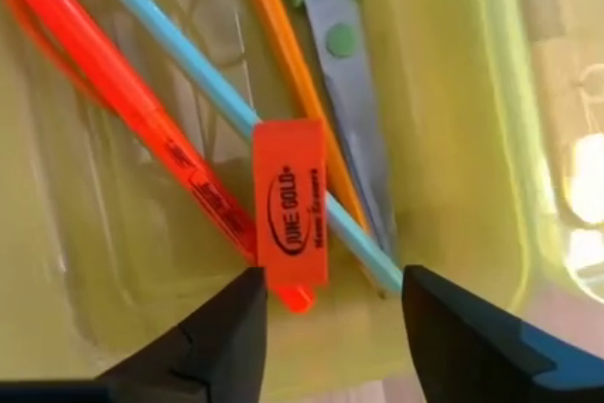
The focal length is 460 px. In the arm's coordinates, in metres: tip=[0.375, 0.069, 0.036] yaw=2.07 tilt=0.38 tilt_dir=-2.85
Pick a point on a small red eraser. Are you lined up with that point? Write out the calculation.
Small red eraser: pixel (290, 217)
Going straight down, the gripper lands at: (320, 264)
Error right in the picture ≈ -0.011 m
Error up in the picture ≈ 0.017 m
Picture right, in the arm's axes = (cos(yaw), sin(yaw)) = (cos(2.07), sin(2.07)) = (-0.479, 0.878)
Picture up, in the arm's axes = (-sin(yaw), cos(yaw)) = (-0.878, -0.479)
Move = error right × picture right + error up × picture up = -0.011 × (-0.479, 0.878) + 0.017 × (-0.878, -0.479) = (-0.010, -0.018) m
Goal = tip + move = (0.375, 0.069) + (-0.010, -0.018) = (0.365, 0.051) m
Distance to move = √((-0.010)² + (-0.018)²) = 0.021 m
Lined up (within 0.02 m)? 0.021 ≥ 0.02, so no
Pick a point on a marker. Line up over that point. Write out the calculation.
Marker: pixel (106, 78)
Going straight down, the gripper lands at: (320, 264)
Error right in the picture ≈ -0.062 m
Error up in the picture ≈ 0.055 m
Picture right, in the arm's axes = (cos(yaw), sin(yaw)) = (cos(2.07), sin(2.07)) = (-0.479, 0.878)
Picture up, in the arm's axes = (-sin(yaw), cos(yaw)) = (-0.878, -0.479)
Move = error right × picture right + error up × picture up = -0.062 × (-0.479, 0.878) + 0.055 × (-0.878, -0.479) = (-0.019, -0.081) m
Goal = tip + move = (0.375, 0.069) + (-0.019, -0.081) = (0.356, -0.012) m
Distance to move = √((-0.019)² + (-0.081)²) = 0.083 m
Lined up before moving (within 0.02 m)? 0.083 ≥ 0.02, so no
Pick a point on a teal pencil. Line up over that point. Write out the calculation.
Teal pencil: pixel (177, 36)
Going straight down, the gripper lands at: (320, 264)
Error right in the picture ≈ -0.044 m
Error up in the picture ≈ 0.070 m
Picture right, in the arm's axes = (cos(yaw), sin(yaw)) = (cos(2.07), sin(2.07)) = (-0.479, 0.878)
Picture up, in the arm's axes = (-sin(yaw), cos(yaw)) = (-0.878, -0.479)
Move = error right × picture right + error up × picture up = -0.044 × (-0.479, 0.878) + 0.070 × (-0.878, -0.479) = (-0.040, -0.072) m
Goal = tip + move = (0.375, 0.069) + (-0.040, -0.072) = (0.335, -0.003) m
Distance to move = √((-0.040)² + (-0.072)²) = 0.082 m
Lined up before moving (within 0.02 m)? 0.082 ≥ 0.02, so no
